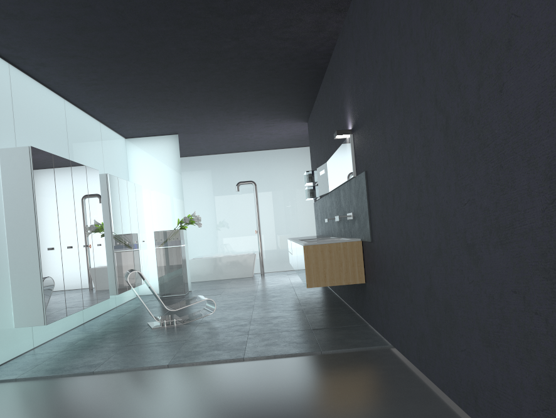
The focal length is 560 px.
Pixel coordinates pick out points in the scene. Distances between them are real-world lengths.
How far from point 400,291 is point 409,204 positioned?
0.96 meters

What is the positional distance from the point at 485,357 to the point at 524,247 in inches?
34.5

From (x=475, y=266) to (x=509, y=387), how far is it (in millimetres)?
689

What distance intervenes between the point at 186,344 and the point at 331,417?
3301 mm

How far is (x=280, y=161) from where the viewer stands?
17.3 metres

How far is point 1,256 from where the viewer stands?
21.8 ft

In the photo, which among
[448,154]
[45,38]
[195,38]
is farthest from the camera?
[195,38]

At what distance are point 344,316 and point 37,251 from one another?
13.5 feet

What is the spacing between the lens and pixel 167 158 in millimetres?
13385

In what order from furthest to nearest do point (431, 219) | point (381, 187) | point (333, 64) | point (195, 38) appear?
point (333, 64), point (195, 38), point (381, 187), point (431, 219)

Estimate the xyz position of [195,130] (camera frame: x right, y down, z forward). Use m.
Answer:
(-1.94, -1.84, 13.19)

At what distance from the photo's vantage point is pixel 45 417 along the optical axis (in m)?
4.26

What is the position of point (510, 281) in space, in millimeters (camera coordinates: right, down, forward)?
(1140, 357, 2720)

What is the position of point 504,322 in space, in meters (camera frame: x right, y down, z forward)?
(1.16, 0.58, 2.83)

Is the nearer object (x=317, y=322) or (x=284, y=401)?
(x=284, y=401)

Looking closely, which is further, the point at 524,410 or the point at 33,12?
the point at 33,12

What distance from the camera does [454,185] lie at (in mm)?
3424

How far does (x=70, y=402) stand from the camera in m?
4.63

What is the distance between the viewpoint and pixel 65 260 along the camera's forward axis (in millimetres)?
7638

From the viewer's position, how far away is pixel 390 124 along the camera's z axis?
497 centimetres

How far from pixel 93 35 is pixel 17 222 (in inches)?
96.6

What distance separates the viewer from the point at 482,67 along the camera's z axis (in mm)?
2876
